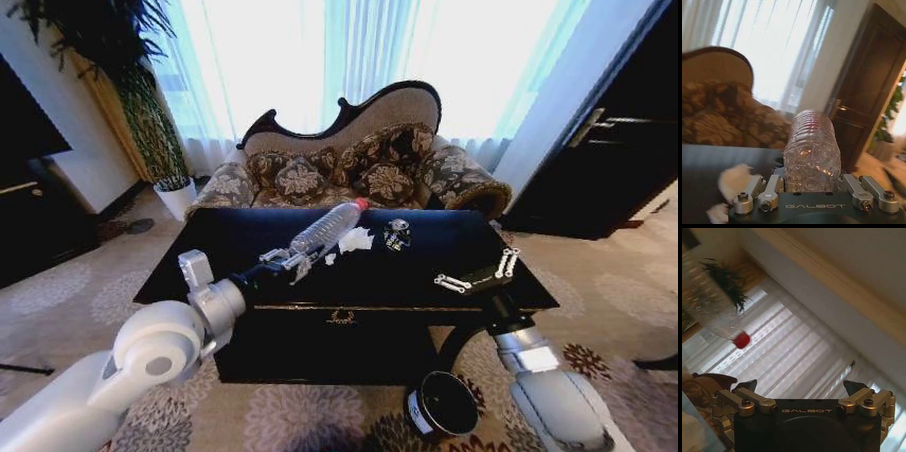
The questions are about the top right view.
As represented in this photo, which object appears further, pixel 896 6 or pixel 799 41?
pixel 799 41

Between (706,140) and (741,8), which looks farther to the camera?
(741,8)

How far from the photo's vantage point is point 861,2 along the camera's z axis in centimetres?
230.2

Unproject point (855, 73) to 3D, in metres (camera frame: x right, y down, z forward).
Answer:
(0.658, -0.419, 2.357)

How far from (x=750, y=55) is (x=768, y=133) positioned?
4.626 ft

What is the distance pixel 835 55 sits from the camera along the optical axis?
8.056 feet

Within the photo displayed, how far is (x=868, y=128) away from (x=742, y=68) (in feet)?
5.691

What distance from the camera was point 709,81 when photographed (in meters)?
1.639

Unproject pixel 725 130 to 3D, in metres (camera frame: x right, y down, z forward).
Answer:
(-0.478, 0.127, 1.528)

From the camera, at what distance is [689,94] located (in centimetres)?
153.6

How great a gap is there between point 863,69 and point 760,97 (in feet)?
4.433

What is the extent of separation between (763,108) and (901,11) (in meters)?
2.106

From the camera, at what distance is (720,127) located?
4.976 ft

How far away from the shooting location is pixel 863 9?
2270 millimetres

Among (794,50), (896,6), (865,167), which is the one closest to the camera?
(896,6)

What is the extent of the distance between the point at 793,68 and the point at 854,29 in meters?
1.072

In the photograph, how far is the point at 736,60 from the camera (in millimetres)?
1904

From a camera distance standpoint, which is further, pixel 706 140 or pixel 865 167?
pixel 865 167

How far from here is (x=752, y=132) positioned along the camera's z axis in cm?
168.0

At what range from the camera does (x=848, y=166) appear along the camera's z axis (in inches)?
112.70

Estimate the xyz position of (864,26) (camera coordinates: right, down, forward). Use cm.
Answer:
(71.1, -86.7, 223.7)

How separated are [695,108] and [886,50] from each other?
2070mm

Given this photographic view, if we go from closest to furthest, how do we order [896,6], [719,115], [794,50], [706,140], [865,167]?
[706,140], [719,115], [896,6], [794,50], [865,167]
